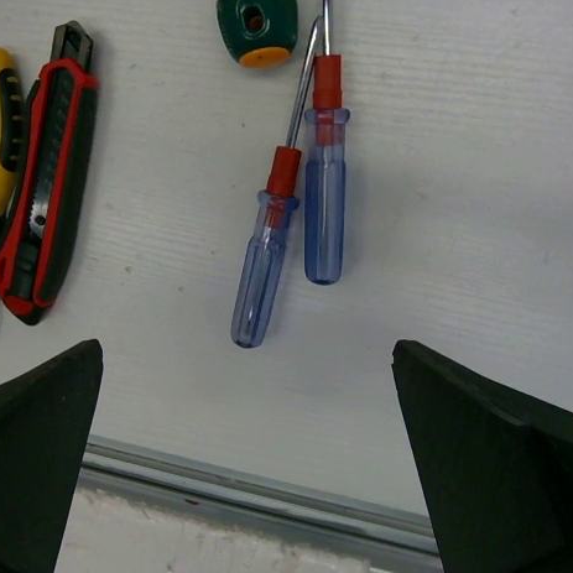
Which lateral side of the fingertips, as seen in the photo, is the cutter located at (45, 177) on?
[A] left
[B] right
A
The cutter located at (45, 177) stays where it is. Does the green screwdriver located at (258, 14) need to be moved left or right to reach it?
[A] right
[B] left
B
